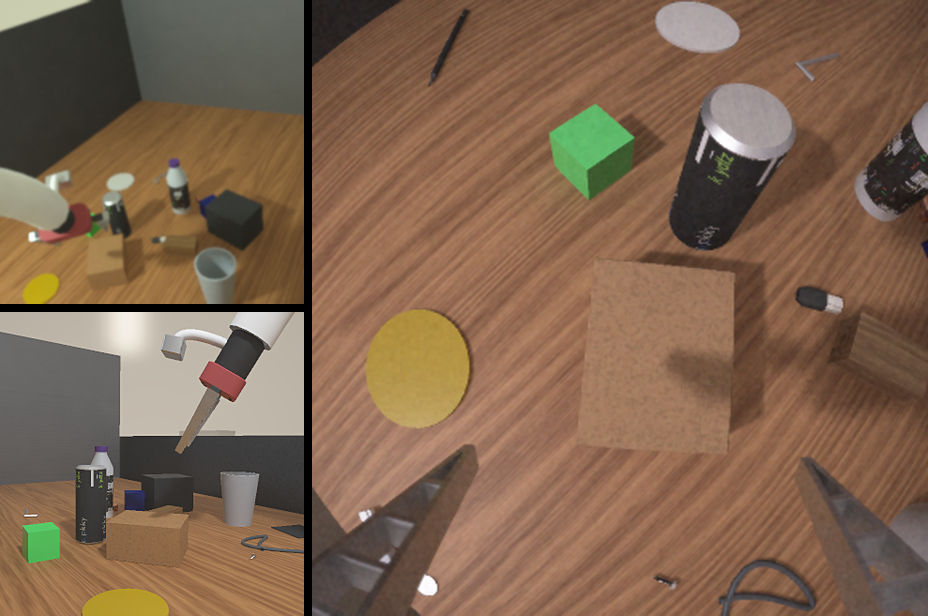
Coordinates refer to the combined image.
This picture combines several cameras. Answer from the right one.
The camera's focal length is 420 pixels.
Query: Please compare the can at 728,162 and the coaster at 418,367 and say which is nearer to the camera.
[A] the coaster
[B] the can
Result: B
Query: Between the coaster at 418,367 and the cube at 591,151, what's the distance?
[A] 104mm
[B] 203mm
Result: B
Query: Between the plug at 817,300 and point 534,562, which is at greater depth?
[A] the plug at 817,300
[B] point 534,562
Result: A
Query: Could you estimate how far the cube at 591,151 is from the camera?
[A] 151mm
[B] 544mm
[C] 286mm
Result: C
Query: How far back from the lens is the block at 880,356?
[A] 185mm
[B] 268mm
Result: B
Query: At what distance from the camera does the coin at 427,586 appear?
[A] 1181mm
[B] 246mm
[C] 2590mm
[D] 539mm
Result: B
